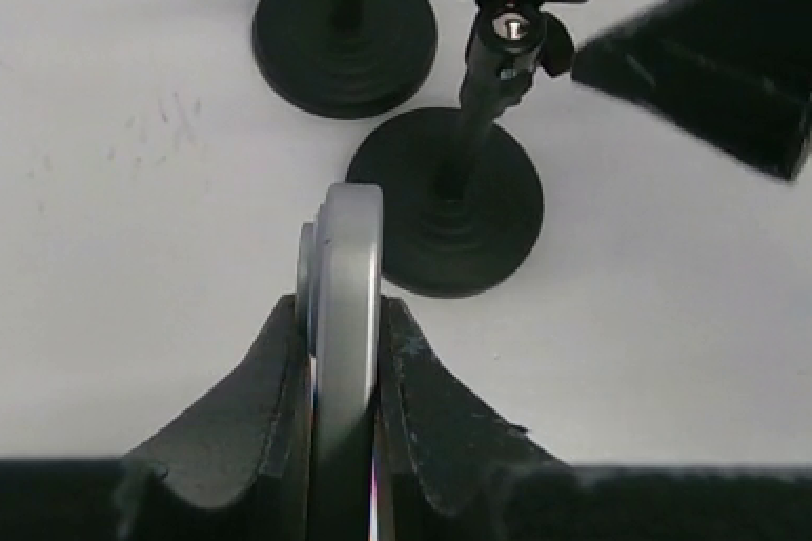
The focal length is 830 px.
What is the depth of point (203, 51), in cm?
50.0
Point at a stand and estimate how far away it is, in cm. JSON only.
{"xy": [461, 186], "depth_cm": 44.1}
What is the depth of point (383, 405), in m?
0.10
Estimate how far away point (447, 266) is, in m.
0.44
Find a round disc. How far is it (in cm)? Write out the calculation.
Pixel: (447, 247)
Edges: (417, 111), (485, 290)
Apparent size = sqrt((485 - 417)**2 + (290 - 111)**2) = 191 px
Actual size ~ 11.2 cm
Distance = focal length * actual size / apparent size = 830 * 11.2 / 191 = 48.7 cm
